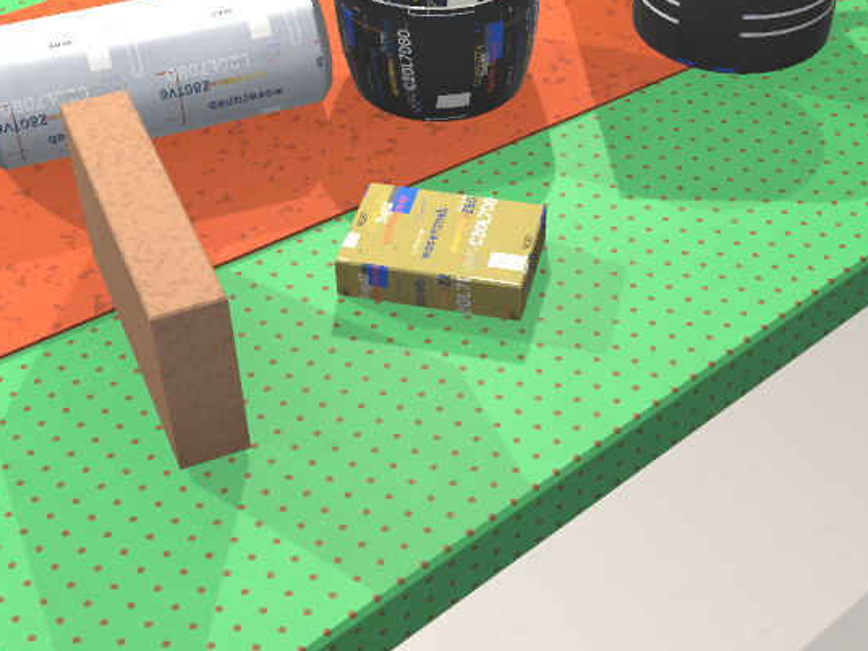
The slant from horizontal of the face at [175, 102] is 89°.
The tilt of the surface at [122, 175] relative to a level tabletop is 0°.
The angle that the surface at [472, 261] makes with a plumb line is 90°.
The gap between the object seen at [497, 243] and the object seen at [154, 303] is 0.051 metres.
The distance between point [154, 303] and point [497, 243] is 0.141 metres.
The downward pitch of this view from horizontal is 43°.
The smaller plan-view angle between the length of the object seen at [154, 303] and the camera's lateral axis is 67°.
